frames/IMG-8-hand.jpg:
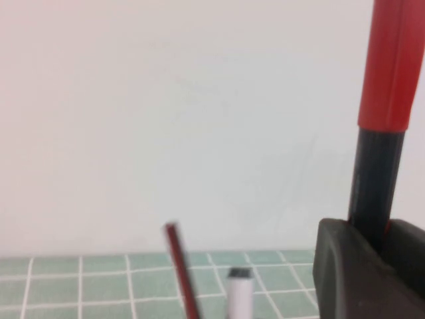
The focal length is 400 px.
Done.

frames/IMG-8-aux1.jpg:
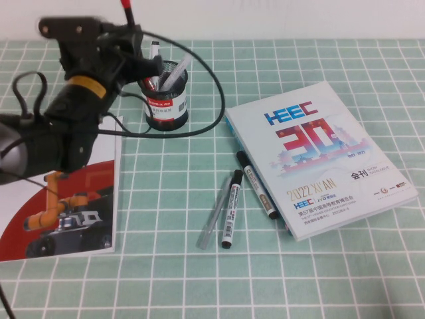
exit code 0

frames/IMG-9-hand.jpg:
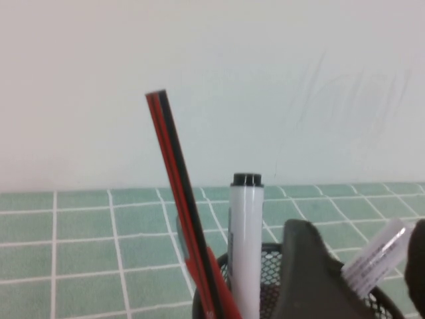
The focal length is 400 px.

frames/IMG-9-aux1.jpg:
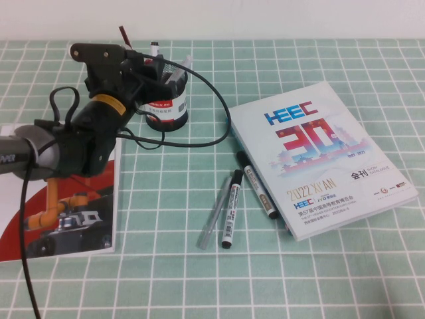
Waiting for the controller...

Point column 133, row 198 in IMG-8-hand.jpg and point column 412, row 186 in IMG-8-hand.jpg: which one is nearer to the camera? point column 133, row 198 in IMG-8-hand.jpg
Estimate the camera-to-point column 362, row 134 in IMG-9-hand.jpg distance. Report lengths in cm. 49.4 cm
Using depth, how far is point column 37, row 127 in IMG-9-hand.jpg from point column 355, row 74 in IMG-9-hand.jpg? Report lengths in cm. 33.6 cm
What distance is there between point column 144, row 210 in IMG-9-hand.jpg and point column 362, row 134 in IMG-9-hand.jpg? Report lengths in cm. 27.9 cm
